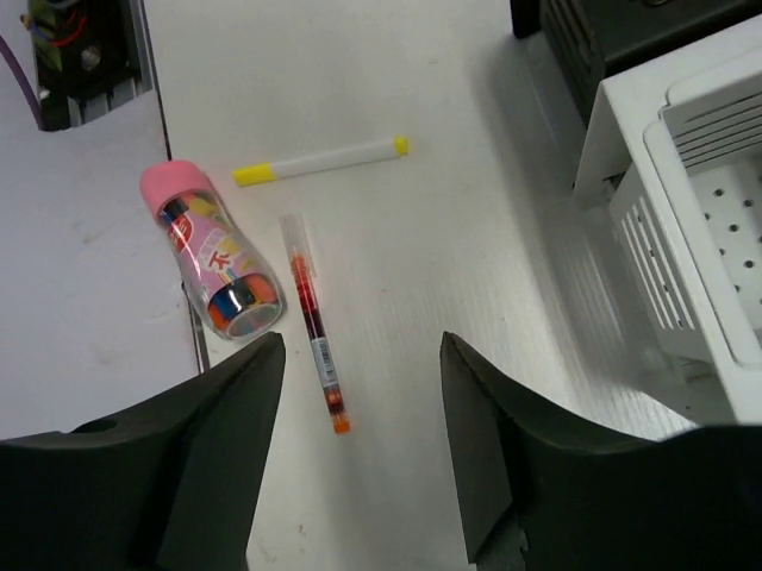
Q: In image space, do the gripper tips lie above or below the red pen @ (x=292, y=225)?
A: below
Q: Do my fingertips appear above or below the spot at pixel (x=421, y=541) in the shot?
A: above
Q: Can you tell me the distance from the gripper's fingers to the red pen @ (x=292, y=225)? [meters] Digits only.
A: 0.175
